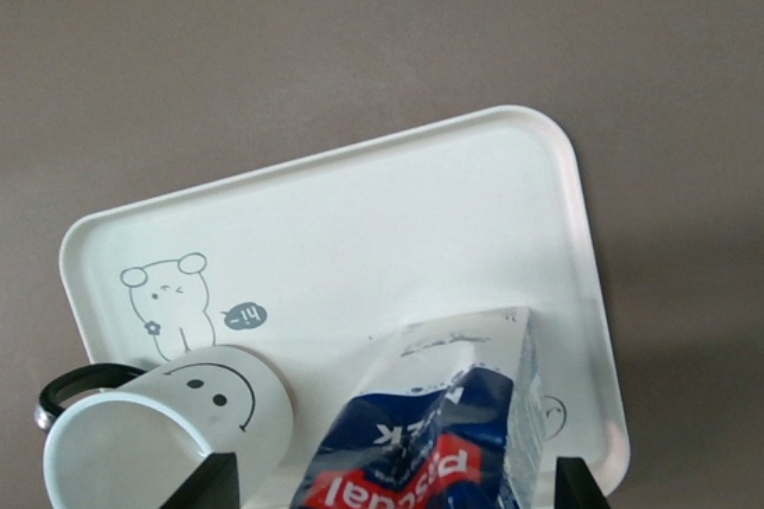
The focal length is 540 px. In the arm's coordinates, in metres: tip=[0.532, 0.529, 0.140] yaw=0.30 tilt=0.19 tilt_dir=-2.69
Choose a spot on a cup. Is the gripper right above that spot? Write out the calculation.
Cup: at (156, 440)
Spot straight below the gripper: (402, 470)
Error right in the image ~ -0.179 m
Error up in the image ~ -0.059 m (measured in the arm's xy plane; from this camera angle, the point appears above the landing spot)
Image right, in the arm's axes = (cos(yaw), sin(yaw)) = (cos(0.30), sin(0.30)) = (0.955, 0.296)
Image up, in the arm's axes = (-sin(yaw), cos(yaw)) = (-0.296, 0.955)
Move = error right * image right + error up * image up = -0.179 * (0.955, 0.296) + (-0.059) * (-0.296, 0.955) = (-0.153, -0.109) m
Target = tip + move = (0.532, 0.529) + (-0.153, -0.109) = (0.379, 0.420) m
Length of the move = sqrt((-0.153)**2 + (-0.109)**2) = 0.188 m
Lined up (within 0.02 m)? 0.188 >= 0.02, so no
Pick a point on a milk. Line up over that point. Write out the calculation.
Milk: at (422, 467)
Spot straight below the gripper: (402, 470)
Error right in the image ~ 0.010 m
Error up in the image ~ 0.011 m
Image right, in the arm's axes = (cos(yaw), sin(yaw)) = (cos(0.30), sin(0.30)) = (0.955, 0.296)
Image up, in the arm's axes = (-sin(yaw), cos(yaw)) = (-0.296, 0.955)
Move = error right * image right + error up * image up = 0.010 * (0.955, 0.296) + 0.011 * (-0.296, 0.955) = (0.006, 0.013) m
Target = tip + move = (0.532, 0.529) + (0.006, 0.013) = (0.538, 0.542) m
Length of the move = sqrt(0.006**2 + 0.013**2) = 0.014 m
Lined up to begin with (within 0.02 m)? 0.014 < 0.02, so yes
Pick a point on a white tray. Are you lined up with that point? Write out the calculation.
White tray: at (407, 217)
Spot straight below the gripper: (402, 470)
Error right in the image ~ -0.030 m
Error up in the image ~ 0.071 m
Image right, in the arm's axes = (cos(yaw), sin(yaw)) = (cos(0.30), sin(0.30)) = (0.955, 0.296)
Image up, in the arm's axes = (-sin(yaw), cos(yaw)) = (-0.296, 0.955)
Move = error right * image right + error up * image up = -0.030 * (0.955, 0.296) + 0.071 * (-0.296, 0.955) = (-0.050, 0.059) m
Target = tip + move = (0.532, 0.529) + (-0.050, 0.059) = (0.482, 0.588) m
Length of the move = sqrt((-0.050)**2 + 0.059**2) = 0.077 m
Lined up (within 0.02 m)? 0.077 >= 0.02, so no
